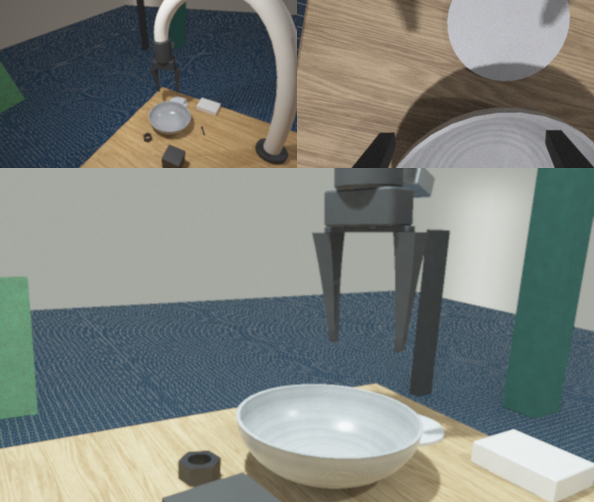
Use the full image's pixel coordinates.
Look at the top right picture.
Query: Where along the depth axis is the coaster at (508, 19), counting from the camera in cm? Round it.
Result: ~25 cm.
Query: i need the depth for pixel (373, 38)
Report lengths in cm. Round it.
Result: ~26 cm.
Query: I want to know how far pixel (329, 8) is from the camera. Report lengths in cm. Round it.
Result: ~25 cm.
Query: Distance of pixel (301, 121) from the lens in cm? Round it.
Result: ~28 cm.
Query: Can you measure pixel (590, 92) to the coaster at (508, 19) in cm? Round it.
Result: ~9 cm.
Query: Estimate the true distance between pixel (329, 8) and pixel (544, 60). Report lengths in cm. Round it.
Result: ~15 cm.
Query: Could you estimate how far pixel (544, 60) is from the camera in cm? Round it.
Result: ~26 cm.
